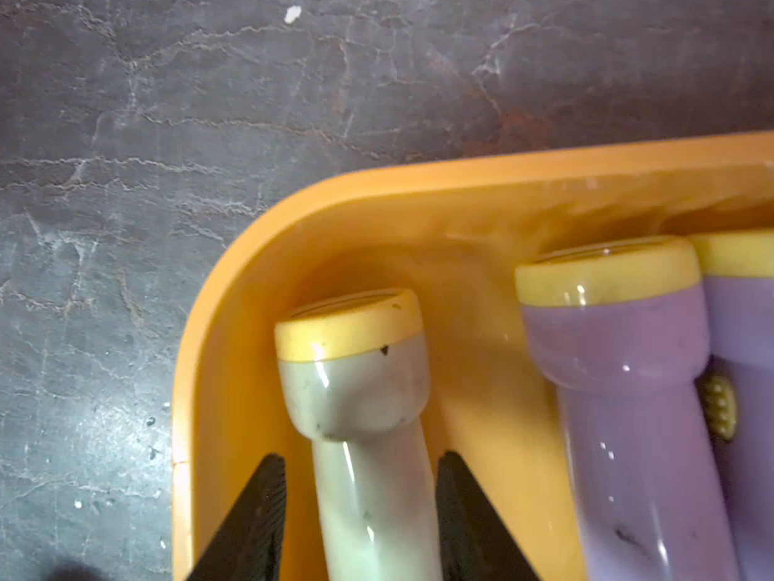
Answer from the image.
Question: How far in front of the tool tip does the orange tray at (489, 416) sit along the tool axis, ignoring sideways offset?
a: 0.043 m
b: 0.082 m
c: 0.154 m
d: 0.023 m
Answer: a

Question: is the orange tray at (489, 416) more right than the gripper fingers
a: Yes
b: No
Answer: a

